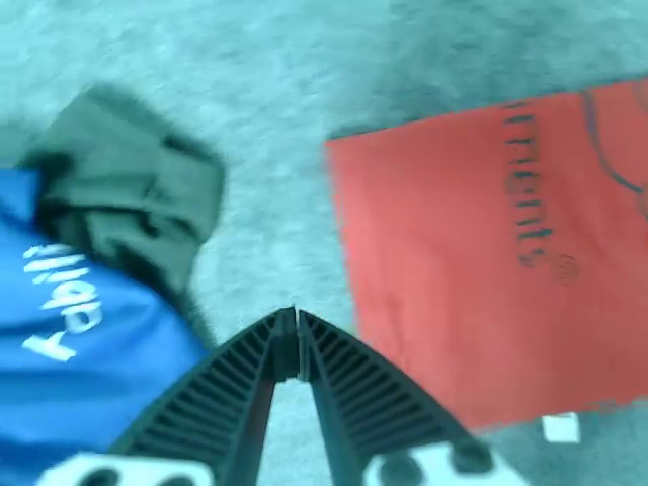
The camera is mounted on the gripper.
Would the dark crumpled garment at <133, 193> be more than 4.9 in from the camera in this shot? Return a boolean.

True

Would the blue shirt at <71, 345> be more than 20 in from the camera in this shot? Return a boolean.

False

Would the spot at pixel <126, 402> be more than 17 in from the camera in this shot? Return a boolean.

False

Would the spot at pixel <493, 101> be more than 3.6 in from the camera in this shot? Return a boolean.

True

Would the spot at pixel <360, 61> be more than 3 in from the camera in this shot? Return a boolean.

True

